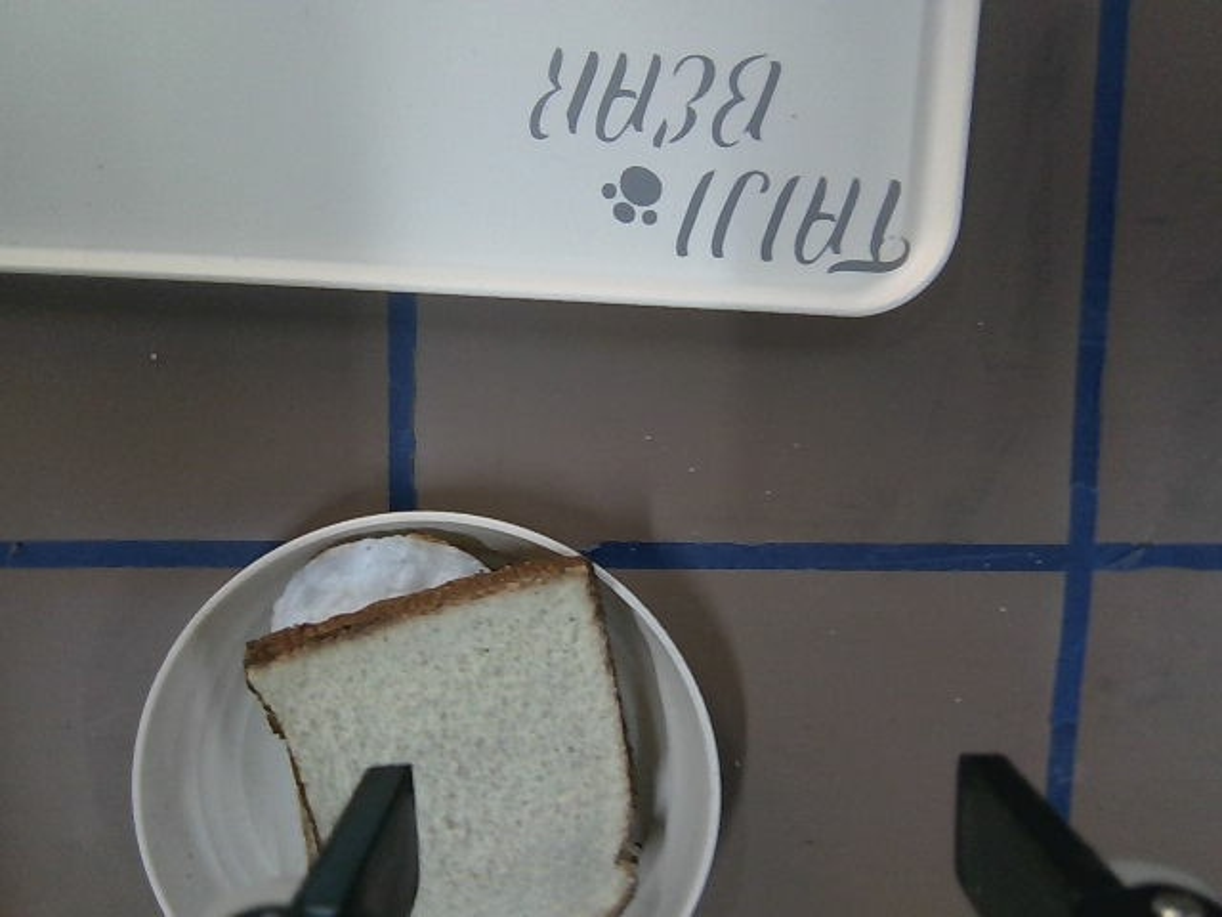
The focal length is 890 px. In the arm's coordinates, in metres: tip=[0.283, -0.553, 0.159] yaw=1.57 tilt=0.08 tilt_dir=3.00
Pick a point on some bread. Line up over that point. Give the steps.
Bread: pixel (478, 679)
Where the gripper would land: (647, 617)
Offset right in the image ~ -0.055 m
Offset up in the image ~ -0.015 m
Image right, in the arm's axes = (cos(yaw), sin(yaw)) = (cos(1.57), sin(1.57)) = (0.001, 1.000)
Image up, in the arm's axes = (-sin(yaw), cos(yaw)) = (-1.000, 0.001)
Move = offset right * image right + offset up * image up = -0.055 * (0.001, 1.000) + (-0.015) * (-1.000, 0.001) = (0.015, -0.055) m
New position = tip + move = (0.283, -0.553) + (0.015, -0.055) = (0.298, -0.608) m
Distance to move = sqrt(0.015**2 + (-0.055)**2) = 0.057 m
Already lined up (within 0.02 m)? 0.057 >= 0.02, so no
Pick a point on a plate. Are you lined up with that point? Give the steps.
Plate: pixel (214, 797)
Where the gripper would land: (647, 617)
Offset right in the image ~ -0.156 m
Offset up in the image ~ -0.065 m
Image right, in the arm's axes = (cos(yaw), sin(yaw)) = (cos(1.57), sin(1.57)) = (0.001, 1.000)
Image up, in the arm's axes = (-sin(yaw), cos(yaw)) = (-1.000, 0.001)
Move = offset right * image right + offset up * image up = -0.156 * (0.001, 1.000) + (-0.065) * (-1.000, 0.001) = (0.065, -0.156) m
New position = tip + move = (0.283, -0.553) + (0.065, -0.156) = (0.348, -0.709) m
Distance to move = sqrt(0.065**2 + (-0.156)**2) = 0.169 m
Lined up (within 0.02 m)? 0.169 >= 0.02, so no
